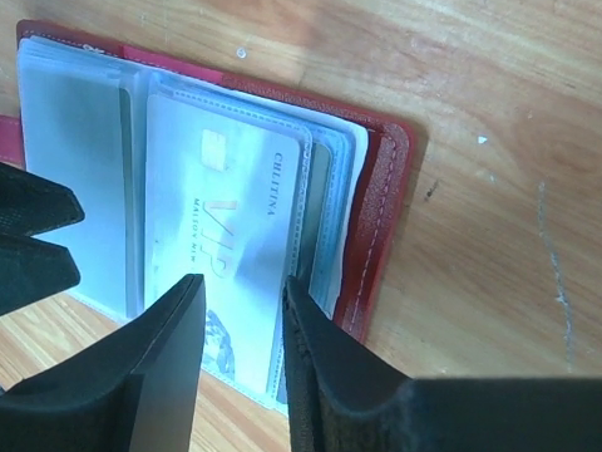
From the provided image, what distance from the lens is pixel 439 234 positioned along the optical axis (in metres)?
0.135

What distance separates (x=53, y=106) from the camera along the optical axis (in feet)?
0.599

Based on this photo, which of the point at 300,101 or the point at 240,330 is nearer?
the point at 300,101

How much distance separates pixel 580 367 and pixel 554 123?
56 millimetres

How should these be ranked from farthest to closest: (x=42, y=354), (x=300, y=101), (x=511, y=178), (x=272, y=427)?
(x=42, y=354) → (x=272, y=427) → (x=300, y=101) → (x=511, y=178)

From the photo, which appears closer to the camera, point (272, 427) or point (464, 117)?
point (464, 117)

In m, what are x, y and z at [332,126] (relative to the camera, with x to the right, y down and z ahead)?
(0.008, -0.025, 0.138)

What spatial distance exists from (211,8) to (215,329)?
9.8 centimetres

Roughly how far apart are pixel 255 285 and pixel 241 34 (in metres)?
0.071

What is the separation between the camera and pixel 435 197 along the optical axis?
5.24 inches

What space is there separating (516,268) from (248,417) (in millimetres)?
114

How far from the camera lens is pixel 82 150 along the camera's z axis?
0.597ft

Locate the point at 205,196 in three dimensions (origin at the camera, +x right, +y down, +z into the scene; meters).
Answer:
(-0.028, -0.009, 0.157)

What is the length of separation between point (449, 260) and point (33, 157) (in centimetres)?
15.6

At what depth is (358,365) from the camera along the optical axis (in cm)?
8.5

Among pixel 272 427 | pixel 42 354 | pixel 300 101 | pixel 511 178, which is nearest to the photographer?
pixel 511 178

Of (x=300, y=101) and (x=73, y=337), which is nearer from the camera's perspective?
(x=300, y=101)

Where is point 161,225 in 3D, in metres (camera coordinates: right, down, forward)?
(-0.045, 0.000, 0.172)

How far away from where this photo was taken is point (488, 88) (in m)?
0.119

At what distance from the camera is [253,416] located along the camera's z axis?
0.195 metres

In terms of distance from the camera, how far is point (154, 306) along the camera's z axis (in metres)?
0.114

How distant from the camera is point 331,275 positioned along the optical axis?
148mm

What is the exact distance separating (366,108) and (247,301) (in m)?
0.067
